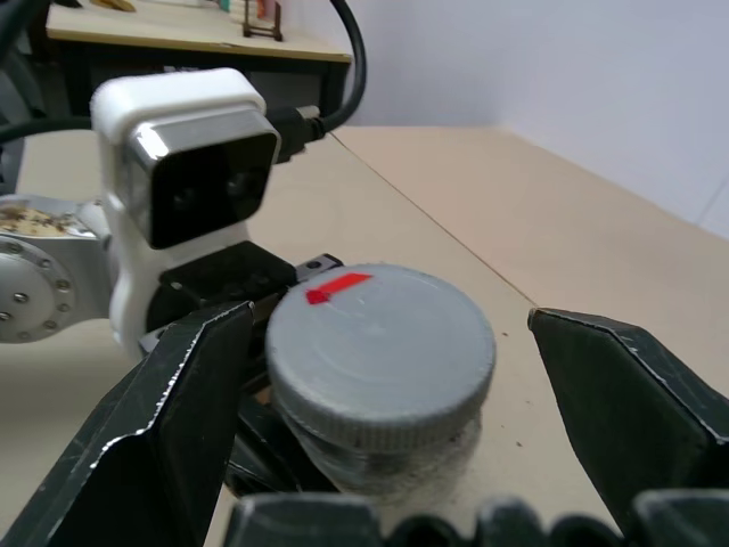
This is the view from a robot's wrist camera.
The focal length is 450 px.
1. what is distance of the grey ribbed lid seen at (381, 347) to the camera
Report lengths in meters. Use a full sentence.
Relative to the camera, the grey ribbed lid seen at (381, 347) sits at a depth of 0.095 m.
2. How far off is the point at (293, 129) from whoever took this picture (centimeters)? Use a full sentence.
The point at (293, 129) has a depth from the camera of 15.6 cm.
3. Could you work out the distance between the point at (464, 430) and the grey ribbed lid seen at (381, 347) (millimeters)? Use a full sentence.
The straight-line distance between the point at (464, 430) and the grey ribbed lid seen at (381, 347) is 23 mm.
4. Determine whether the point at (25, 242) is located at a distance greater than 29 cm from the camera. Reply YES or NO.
NO
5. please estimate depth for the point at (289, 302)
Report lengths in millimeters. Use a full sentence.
The point at (289, 302) sits 106 mm from the camera.
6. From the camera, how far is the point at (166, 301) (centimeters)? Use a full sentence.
The point at (166, 301) appears at a camera distance of 15.4 cm.
